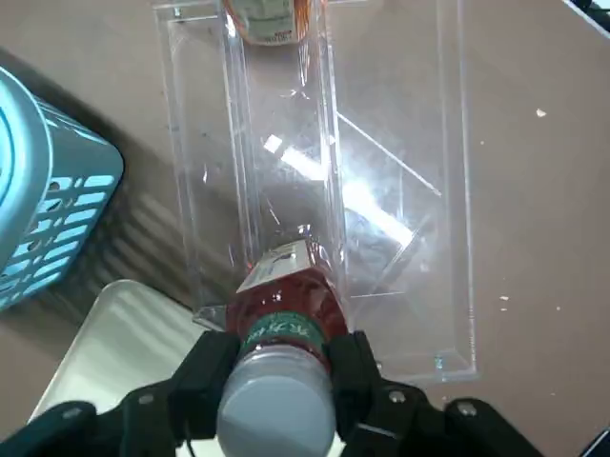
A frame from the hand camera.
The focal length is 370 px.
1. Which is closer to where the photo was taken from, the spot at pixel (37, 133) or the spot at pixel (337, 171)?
spot at pixel (37, 133)
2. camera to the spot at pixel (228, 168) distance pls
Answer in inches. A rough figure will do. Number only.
15
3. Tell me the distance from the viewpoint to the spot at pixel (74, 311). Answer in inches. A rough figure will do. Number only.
16
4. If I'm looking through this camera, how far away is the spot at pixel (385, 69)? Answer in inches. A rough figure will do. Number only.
15
